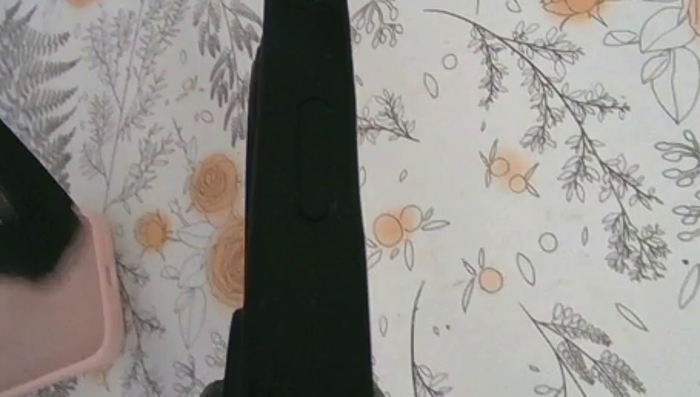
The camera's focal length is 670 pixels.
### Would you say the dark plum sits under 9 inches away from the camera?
This image doesn't seem to have a dark plum in it.

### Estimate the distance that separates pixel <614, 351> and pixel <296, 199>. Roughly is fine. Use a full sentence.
Pixel <296, 199> lies at a distance from pixel <614, 351> of about 7 inches.

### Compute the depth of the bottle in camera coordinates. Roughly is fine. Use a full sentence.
No bottle in view, so I can't say.

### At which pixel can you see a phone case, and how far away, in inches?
<13, 323>, 13 inches

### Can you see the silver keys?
no

